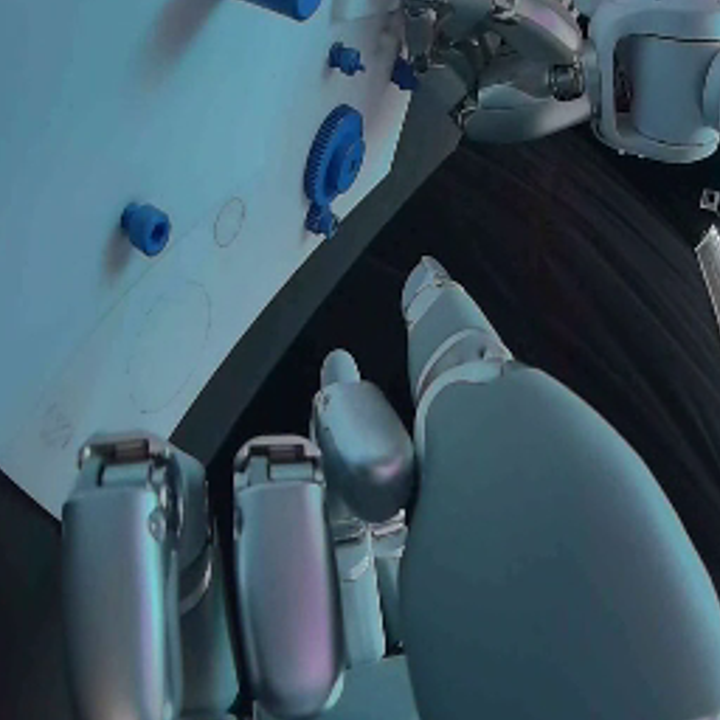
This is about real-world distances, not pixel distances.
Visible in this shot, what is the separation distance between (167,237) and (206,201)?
5.0 cm

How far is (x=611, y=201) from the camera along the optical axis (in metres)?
1.796

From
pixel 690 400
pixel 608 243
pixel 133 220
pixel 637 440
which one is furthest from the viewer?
pixel 608 243

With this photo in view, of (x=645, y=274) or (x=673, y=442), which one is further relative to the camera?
(x=645, y=274)

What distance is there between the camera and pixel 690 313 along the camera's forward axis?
1.522 meters

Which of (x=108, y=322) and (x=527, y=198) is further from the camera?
(x=527, y=198)

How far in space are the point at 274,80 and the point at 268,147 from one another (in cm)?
3.4

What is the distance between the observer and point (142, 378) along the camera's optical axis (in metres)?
0.186

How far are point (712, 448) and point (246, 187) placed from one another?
65.61 inches

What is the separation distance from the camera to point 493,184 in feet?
4.287

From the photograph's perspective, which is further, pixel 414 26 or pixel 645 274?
pixel 645 274

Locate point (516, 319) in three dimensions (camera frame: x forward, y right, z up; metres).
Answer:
(0.961, 0.412, 0.095)

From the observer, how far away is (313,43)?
0.189 m

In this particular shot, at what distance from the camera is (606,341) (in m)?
1.073

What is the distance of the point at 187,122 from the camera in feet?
0.449

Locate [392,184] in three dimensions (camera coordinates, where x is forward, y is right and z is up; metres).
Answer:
(0.497, 0.038, 0.189)

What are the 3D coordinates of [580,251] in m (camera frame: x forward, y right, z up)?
(1.302, 0.837, 0.366)

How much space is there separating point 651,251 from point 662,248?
258 mm

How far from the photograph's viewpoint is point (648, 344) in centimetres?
117.4

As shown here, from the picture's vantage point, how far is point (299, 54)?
0.184 metres

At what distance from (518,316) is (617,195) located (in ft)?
5.303

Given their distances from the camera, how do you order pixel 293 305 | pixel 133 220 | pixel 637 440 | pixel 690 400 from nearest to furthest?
1. pixel 133 220
2. pixel 293 305
3. pixel 637 440
4. pixel 690 400

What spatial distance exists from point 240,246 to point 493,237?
1.041m
